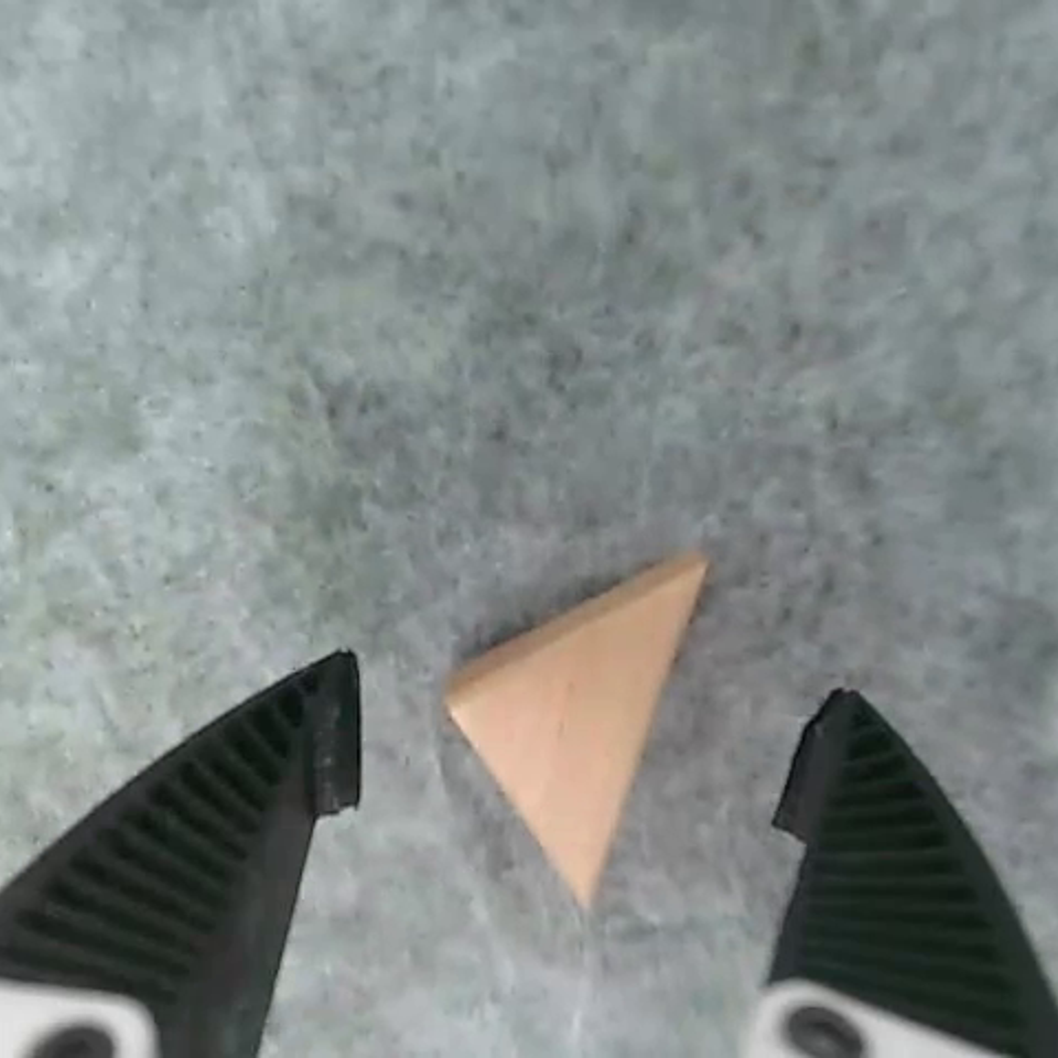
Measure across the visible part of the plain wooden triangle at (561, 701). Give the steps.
Actual span ≈ 2.4 cm
Endpoints: (464, 667), (647, 731)
Apparent span = √((647 − 464)² + (731 − 667)²) = 194 px
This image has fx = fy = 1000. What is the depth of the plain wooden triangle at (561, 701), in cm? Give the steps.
Distance from the camera = focal length × actual span ÷ apparent span = 1000 × 2.4 ÷ 194 = 12.4 cm
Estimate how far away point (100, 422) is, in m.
0.123
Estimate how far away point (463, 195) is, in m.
0.111
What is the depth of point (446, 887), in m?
0.138
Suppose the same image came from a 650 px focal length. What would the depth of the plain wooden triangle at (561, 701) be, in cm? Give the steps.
Distance from the camera = focal length × actual span ÷ apparent span = 650 × 2.4 ÷ 194 = 8.0 cm
